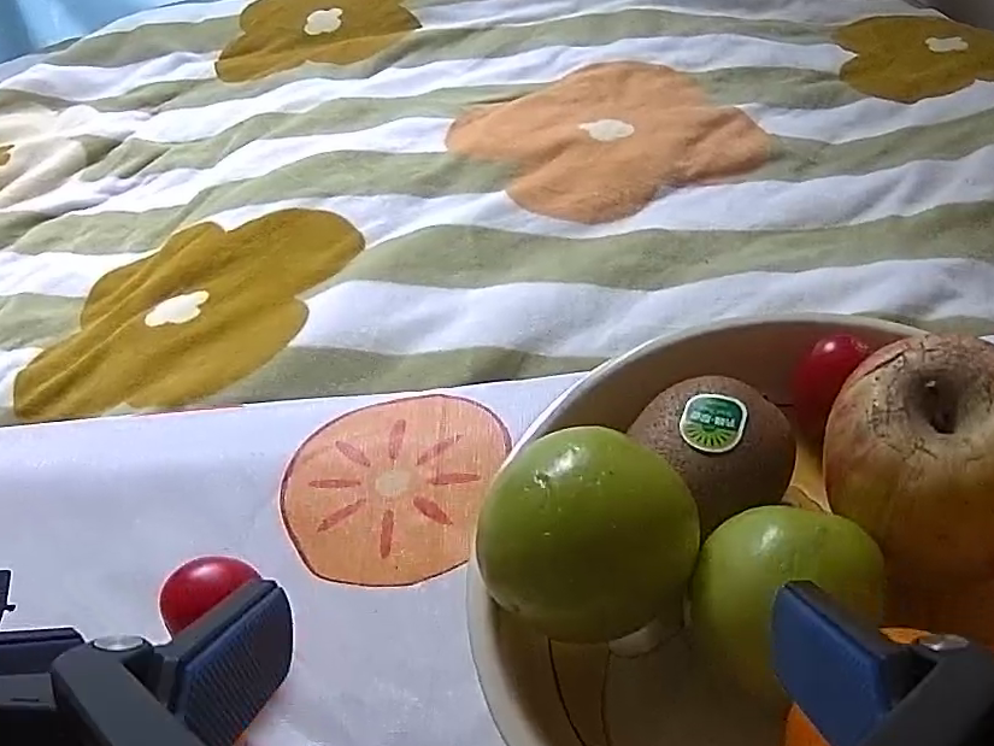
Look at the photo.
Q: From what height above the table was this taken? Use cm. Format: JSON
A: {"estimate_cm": 23.1}
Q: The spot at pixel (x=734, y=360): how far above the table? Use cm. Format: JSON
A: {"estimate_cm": 2.7}
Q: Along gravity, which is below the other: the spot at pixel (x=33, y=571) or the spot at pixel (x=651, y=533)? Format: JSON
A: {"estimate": "spot at pixel (x=33, y=571)"}
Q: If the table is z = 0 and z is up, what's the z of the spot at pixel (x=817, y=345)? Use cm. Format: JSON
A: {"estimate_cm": 3.4}
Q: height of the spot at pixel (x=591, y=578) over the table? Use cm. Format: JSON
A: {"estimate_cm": 5.2}
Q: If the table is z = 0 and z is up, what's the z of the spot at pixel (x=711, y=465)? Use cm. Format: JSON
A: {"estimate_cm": 4.1}
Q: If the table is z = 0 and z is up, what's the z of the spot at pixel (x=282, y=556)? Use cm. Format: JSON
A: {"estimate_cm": 0.0}
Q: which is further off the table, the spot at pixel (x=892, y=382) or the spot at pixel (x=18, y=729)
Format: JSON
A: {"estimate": "spot at pixel (x=18, y=729)"}
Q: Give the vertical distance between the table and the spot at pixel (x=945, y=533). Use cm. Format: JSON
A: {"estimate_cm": 4.9}
